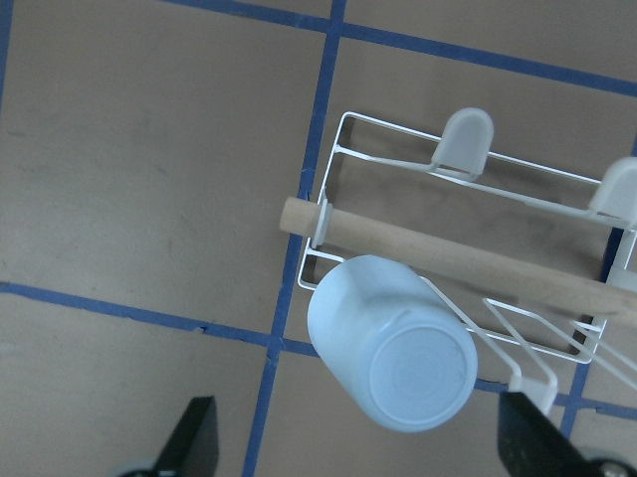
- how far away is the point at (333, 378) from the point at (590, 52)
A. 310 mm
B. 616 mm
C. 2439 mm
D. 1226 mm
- A. 310 mm
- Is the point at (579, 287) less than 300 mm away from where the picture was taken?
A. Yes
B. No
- A. Yes
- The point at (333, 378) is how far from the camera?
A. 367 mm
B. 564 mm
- A. 367 mm
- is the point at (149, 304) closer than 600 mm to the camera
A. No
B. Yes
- B. Yes
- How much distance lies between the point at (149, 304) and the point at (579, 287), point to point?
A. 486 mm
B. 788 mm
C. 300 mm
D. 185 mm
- C. 300 mm
